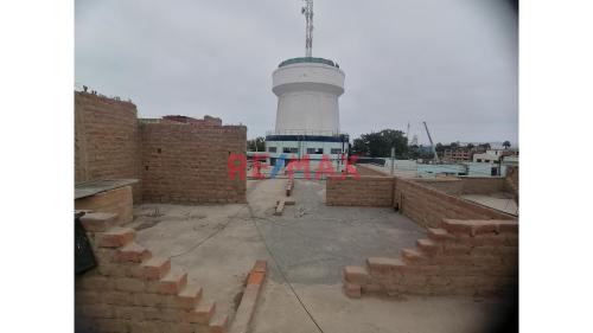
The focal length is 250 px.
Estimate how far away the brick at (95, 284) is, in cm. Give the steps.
Edge pixels: (76, 283), (113, 283)
Actual span ≈ 36.5 cm
Span in the image = 113 − 76 = 37 px
Distance from the camera = focal length × actual span / span in the image = 250 × 36.5 / 37 = 246.6 cm
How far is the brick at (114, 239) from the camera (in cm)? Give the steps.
Edge pixels: (98, 239), (135, 236)
Actual span ≈ 36.1 cm
Span in the image = √((135 − 98)² + (239 − 236)²) = 37 px
Distance from the camera = focal length × actual span / span in the image = 250 × 36.1 / 37 = 243.9 cm
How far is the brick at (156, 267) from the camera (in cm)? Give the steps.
Edge pixels: (141, 268), (170, 268)
Actual span ≈ 29.3 cm
Span in the image = 170 − 141 = 29 px
Distance from the camera = focal length × actual span / span in the image = 250 × 29.3 / 29 = 252.6 cm
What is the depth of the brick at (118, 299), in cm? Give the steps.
Edge pixels: (102, 296), (133, 298)
Actual span ≈ 31.7 cm
Span in the image = √((133 − 102)² + (298 − 296)²) = 31 px
Distance from the camera = focal length × actual span / span in the image = 250 × 31.7 / 31 = 255.6 cm
